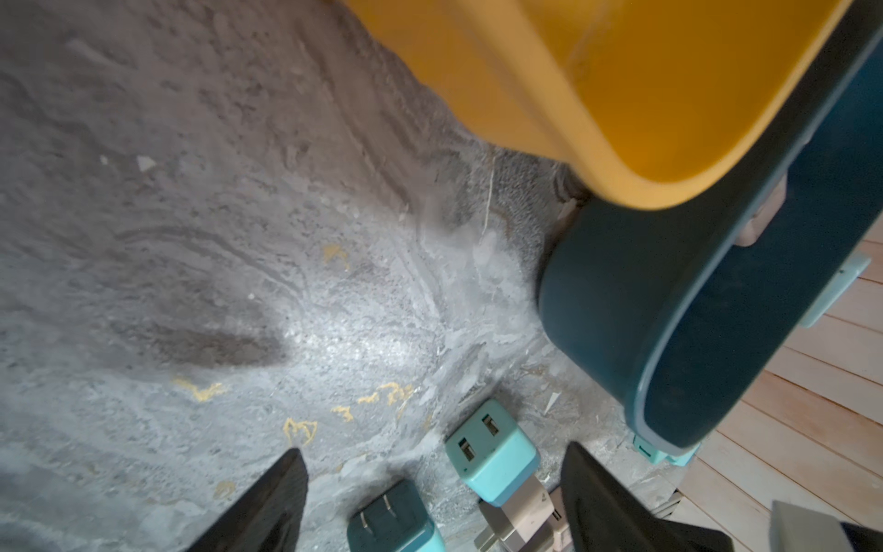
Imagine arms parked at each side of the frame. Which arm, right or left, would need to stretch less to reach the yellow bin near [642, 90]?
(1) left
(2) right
2

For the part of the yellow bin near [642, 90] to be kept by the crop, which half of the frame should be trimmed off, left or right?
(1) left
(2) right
1

